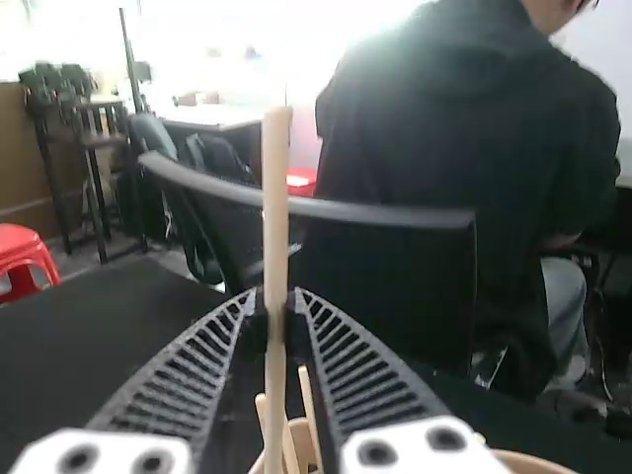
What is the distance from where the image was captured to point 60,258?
220.8 cm

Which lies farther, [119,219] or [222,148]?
[119,219]

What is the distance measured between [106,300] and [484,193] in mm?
512

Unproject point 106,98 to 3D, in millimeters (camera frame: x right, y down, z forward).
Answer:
(-1045, -665, 2138)

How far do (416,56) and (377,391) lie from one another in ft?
1.76

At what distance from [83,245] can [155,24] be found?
117.7 centimetres

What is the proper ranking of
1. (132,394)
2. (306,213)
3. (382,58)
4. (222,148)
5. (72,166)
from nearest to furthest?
(132,394) < (306,213) < (382,58) < (222,148) < (72,166)

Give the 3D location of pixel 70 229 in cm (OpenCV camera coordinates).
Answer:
(-132.8, -4.0, 233.7)

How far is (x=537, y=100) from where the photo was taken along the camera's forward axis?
53.8 cm

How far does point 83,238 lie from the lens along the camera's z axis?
7.854 ft

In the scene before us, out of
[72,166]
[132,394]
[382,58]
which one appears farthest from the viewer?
[72,166]

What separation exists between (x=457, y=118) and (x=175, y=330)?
0.43 metres

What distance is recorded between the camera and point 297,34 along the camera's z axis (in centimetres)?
187.5

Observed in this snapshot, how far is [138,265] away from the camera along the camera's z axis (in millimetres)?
677

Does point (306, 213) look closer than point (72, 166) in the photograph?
Yes

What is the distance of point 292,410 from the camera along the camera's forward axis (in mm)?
413

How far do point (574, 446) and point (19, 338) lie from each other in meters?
0.59

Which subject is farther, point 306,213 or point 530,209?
point 530,209

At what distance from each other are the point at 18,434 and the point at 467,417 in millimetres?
401

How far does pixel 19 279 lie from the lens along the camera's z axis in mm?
1457

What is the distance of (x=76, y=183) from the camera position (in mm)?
2296

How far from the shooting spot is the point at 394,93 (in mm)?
570

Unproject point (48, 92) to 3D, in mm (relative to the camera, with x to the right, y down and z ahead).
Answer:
(-1302, -684, 2104)
